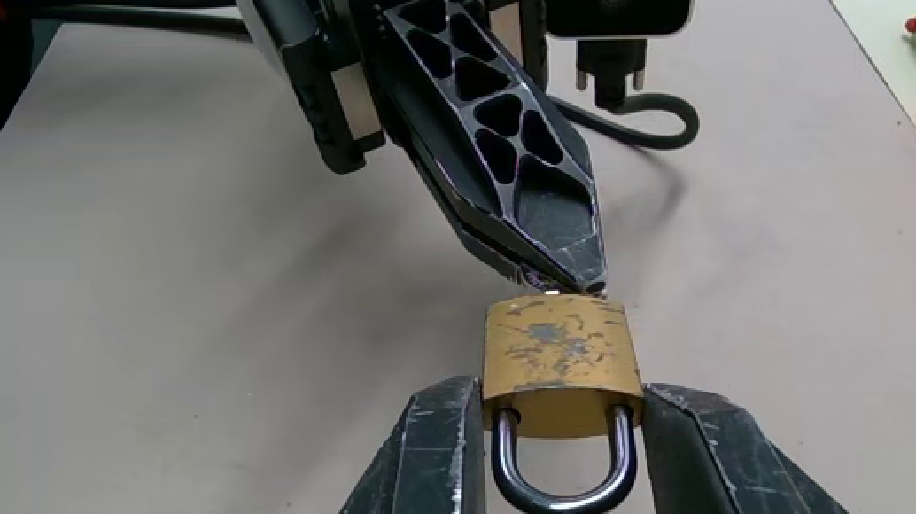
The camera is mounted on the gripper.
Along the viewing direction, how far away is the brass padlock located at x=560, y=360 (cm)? 9.8 centimeters
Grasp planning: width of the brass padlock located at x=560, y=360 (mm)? 22 millimeters
